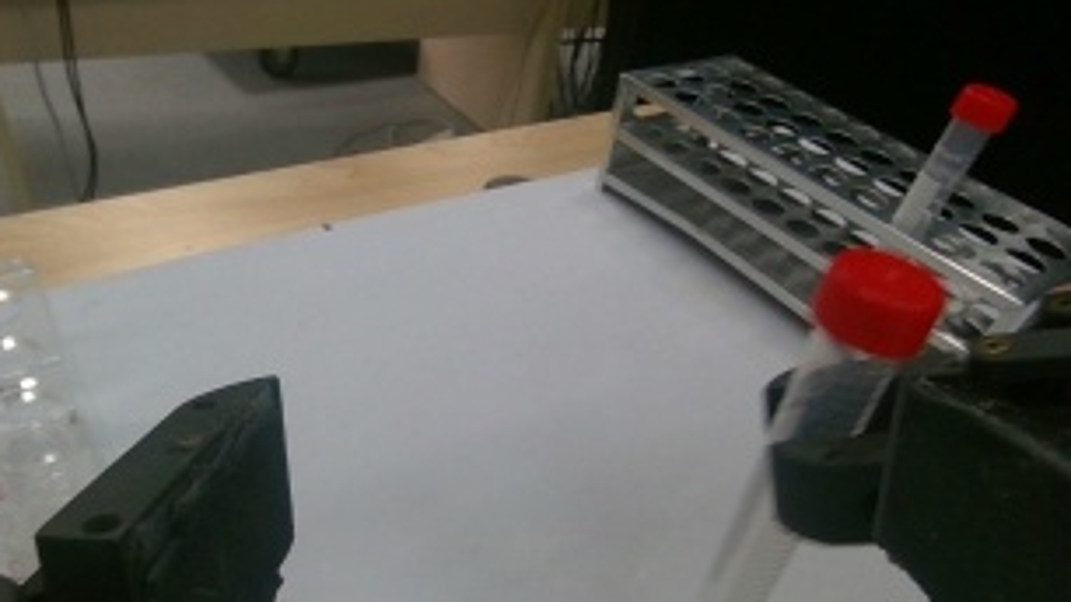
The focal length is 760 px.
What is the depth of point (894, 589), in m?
0.29
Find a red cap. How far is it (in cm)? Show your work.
Location: (880, 295)
Endpoints: (823, 278), (932, 325)
Size in the image = √((932 - 823)² + (325 - 278)²) = 119 px
Physical size ≈ 2.0 cm
Distance from the camera = focal length × physical size / size in the image = 760 × 2.0 / 119 = 12.8 cm
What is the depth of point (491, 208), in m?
0.45
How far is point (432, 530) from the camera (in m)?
0.27
